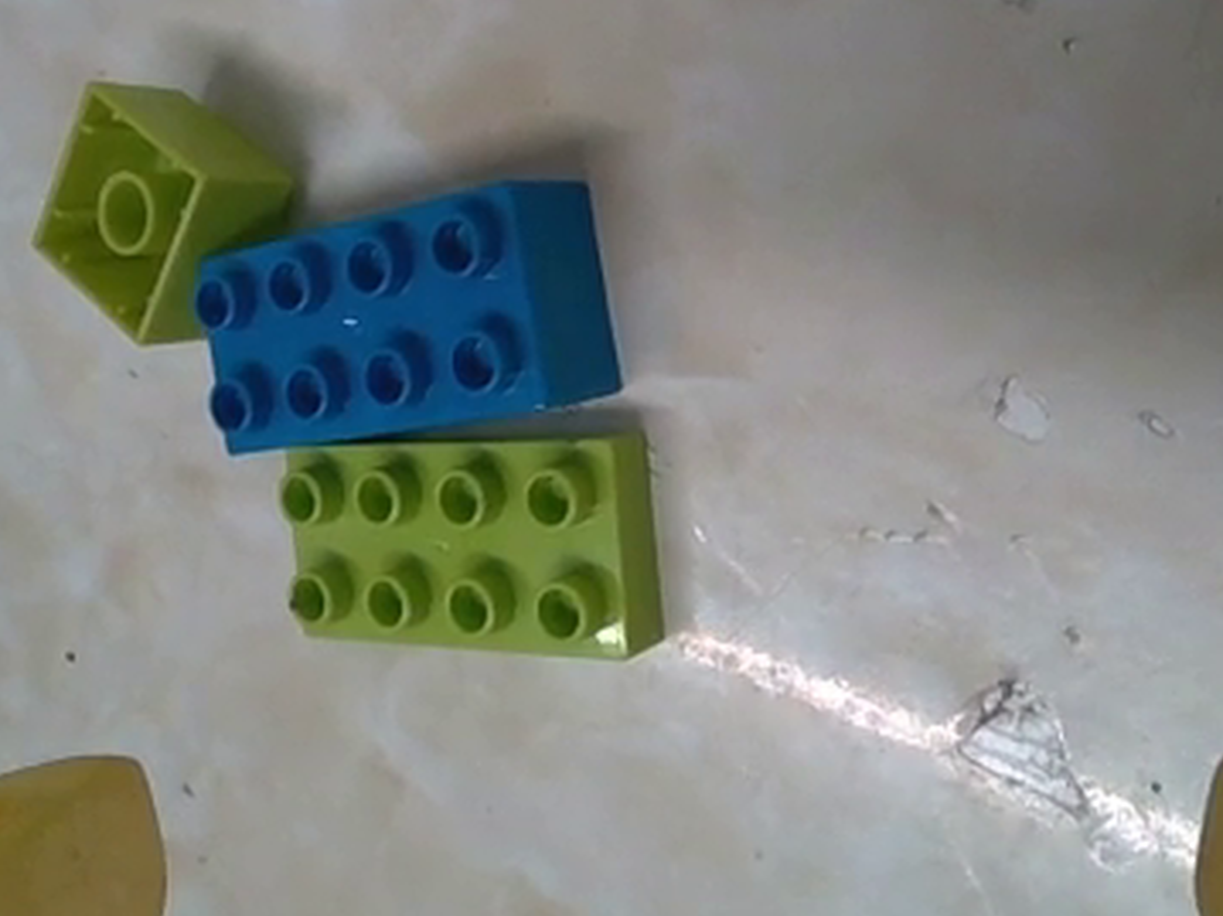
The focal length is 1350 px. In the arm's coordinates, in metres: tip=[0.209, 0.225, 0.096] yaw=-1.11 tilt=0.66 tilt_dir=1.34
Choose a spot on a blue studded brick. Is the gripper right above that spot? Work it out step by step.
Blue studded brick: pixel (410, 314)
Going straight down, the gripper lands at: (1034, 567)
Offset right in the image ≈ -0.083 m
Offset up in the image ≈ 0.031 m
Image right, in the arm's axes = (cos(yaw), sin(yaw)) = (cos(-1.11), sin(-1.11)) = (0.445, -0.896)
Image up, in the arm's axes = (-sin(yaw), cos(yaw)) = (0.896, 0.445)
Move = offset right × image right + offset up × image up = -0.083 × (0.445, -0.896) + 0.031 × (0.896, 0.445) = (-0.009, 0.088) m
Goal = tip + move = (0.209, 0.225) + (-0.009, 0.088) = (0.200, 0.313) m
Distance to move = √((-0.009)² + 0.088²) = 0.088 m
Lined up (within 0.02 m)? 0.088 ≥ 0.02, so no
